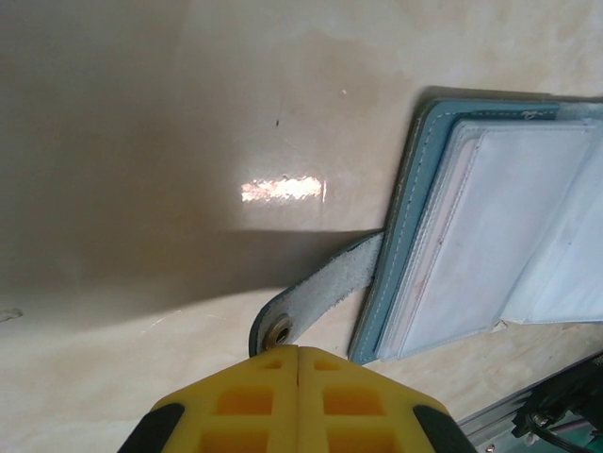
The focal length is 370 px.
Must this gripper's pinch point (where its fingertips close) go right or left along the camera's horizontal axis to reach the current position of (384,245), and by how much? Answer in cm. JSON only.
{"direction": "right", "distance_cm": 2.7}

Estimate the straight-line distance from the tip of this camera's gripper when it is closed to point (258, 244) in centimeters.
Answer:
3.3

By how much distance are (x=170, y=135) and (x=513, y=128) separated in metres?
0.09

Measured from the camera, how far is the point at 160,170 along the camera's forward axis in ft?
0.26

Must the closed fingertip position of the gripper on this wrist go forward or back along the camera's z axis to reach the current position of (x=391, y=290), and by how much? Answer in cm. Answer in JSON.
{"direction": "forward", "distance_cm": 3.4}

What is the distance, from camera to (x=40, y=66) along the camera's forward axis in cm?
6.0

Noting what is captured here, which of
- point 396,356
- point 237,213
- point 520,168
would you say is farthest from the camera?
point 396,356

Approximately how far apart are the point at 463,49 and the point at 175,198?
81 mm

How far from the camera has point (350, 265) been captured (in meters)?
0.12

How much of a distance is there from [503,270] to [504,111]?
2.56 inches

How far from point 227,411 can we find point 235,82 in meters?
0.07

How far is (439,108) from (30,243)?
100 millimetres

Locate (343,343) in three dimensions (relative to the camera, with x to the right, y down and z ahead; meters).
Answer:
(0.019, 0.044, 0.143)

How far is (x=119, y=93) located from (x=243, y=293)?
2.41 inches

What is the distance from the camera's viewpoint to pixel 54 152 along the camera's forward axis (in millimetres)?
68

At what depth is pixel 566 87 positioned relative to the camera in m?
0.12

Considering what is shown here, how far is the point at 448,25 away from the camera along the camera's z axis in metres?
0.09

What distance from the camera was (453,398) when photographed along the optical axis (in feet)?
0.76

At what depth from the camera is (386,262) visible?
11.8 centimetres

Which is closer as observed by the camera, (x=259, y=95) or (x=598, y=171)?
(x=259, y=95)

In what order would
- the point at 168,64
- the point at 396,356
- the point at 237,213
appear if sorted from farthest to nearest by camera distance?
the point at 396,356 > the point at 237,213 > the point at 168,64

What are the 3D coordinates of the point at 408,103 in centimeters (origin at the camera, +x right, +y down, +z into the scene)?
(3.0, -3.3, 9.6)

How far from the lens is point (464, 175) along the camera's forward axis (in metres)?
0.11

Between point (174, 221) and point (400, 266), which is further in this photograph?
point (400, 266)

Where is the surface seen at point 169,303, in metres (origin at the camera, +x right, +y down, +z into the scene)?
(-0.033, 0.019, 0.097)

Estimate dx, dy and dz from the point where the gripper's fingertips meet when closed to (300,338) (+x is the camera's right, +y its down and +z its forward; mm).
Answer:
(1, 3, 35)
